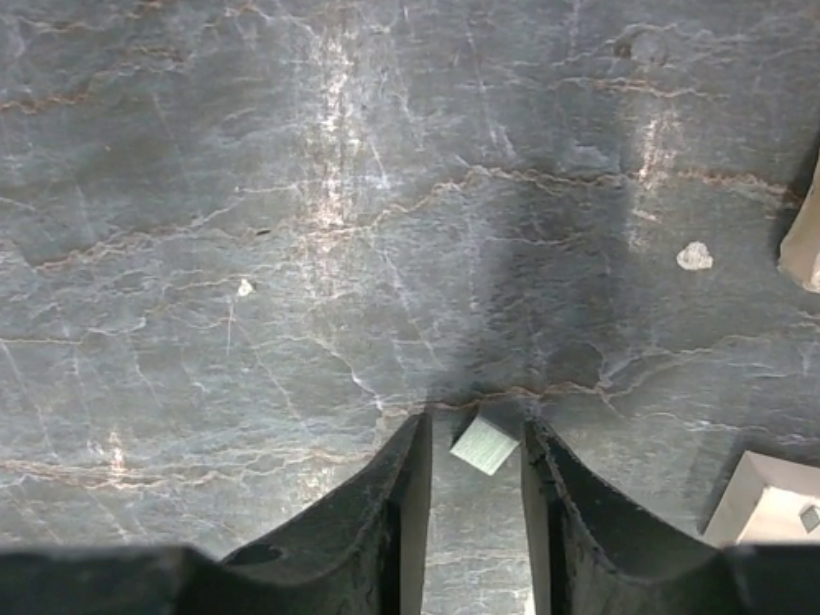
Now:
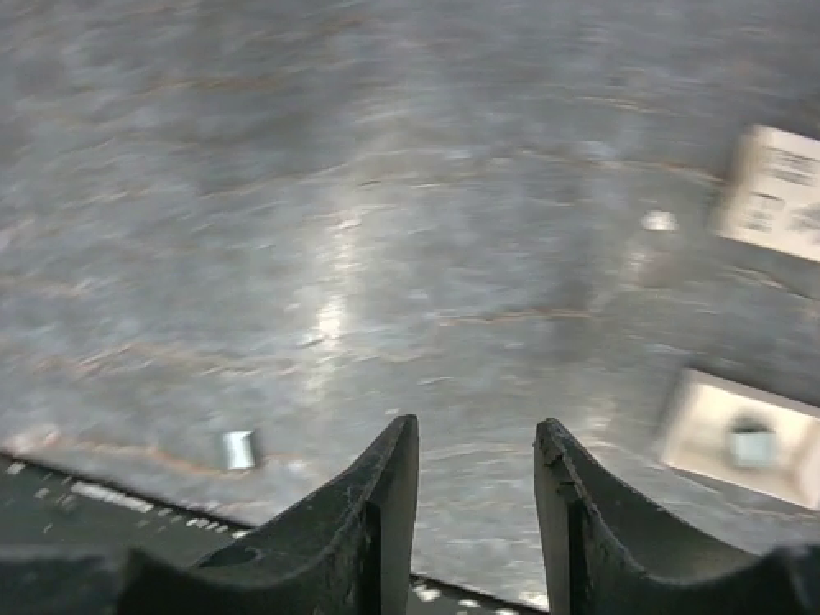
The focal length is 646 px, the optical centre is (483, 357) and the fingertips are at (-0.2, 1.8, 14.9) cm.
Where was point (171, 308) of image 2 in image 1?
[30, 414]
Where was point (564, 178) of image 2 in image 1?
[548, 205]
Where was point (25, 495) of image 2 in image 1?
out of view
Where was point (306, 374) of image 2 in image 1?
[227, 482]
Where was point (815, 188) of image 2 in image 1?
out of view
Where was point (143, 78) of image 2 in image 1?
out of view
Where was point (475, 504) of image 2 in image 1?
out of view
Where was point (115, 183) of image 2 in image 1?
out of view
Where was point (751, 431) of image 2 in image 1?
out of view
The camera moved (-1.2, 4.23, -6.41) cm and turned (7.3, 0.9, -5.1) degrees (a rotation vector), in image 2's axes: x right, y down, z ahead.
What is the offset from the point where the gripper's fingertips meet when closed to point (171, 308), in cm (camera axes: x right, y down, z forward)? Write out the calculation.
Same point in image 1: (30, 414)
Lens distortion: small
Corrected for the turn = (30, 414) rotated by (-7.3, -0.9, 5.1) degrees = (0, 457)
Disparity in x = 0 - 171 = -171 px
Pixels from centre = 0 - 483 = -483 px
Depth = (focal length · move right - pixels from centre · move ahead) / disparity = (646 · (-1.2) - (-483) · (-6.41)) / (-171) = (-775.2 - 3096.03) / (-171) = -3871.23 / (-171) = 22.6 cm
Right of the camera = (x - centre x) · depth / focal length = (171 - 483) · 22.6 / 646 = -10.9 cm
Down from the camera = (y - centre y) · depth / focal length = (308 - 357) · 22.6 / 646 = -1.7 cm
From the fingertips = (right, down, depth) - fingertips = (-10.9, -1.7, 22.6) - (-0.2, 1.8, 14.9) = (-10.7, -3.5, 7.7) cm
Between the fingers? no
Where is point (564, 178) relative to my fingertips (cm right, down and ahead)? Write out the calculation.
Same point in image 1: (548, 205)
Lens distortion: small
Corrected for the turn = (548, 205) rotated by (-7.3, -0.9, 5.1) degrees = (546, 296)
Disparity in y = 296 - 178 = 118 px
Pixels from centre = 296 - 357 = -61 px
Depth = (focal length · move down - pixels from centre · move ahead) / disparity = (646 · 4.23 - (-61) · (-6.41)) / 118 = (2732.58 - 391.01) / 118 = 2341.57 / 118 = 19.8 cm
Right of the camera = (x - centre x) · depth / focal length = (564 - 483) · 19.8 / 646 = 2.5 cm
Down from the camera = (y - centre y) · depth / focal length = (178 - 357) · 19.8 / 646 = -5.5 cm
From the fingertips = (right, down, depth) - fingertips = (2.5, -5.5, 19.8) - (-0.2, 1.8, 14.9) = (2.7, -7.3, 4.9) cm
Between the fingers? no
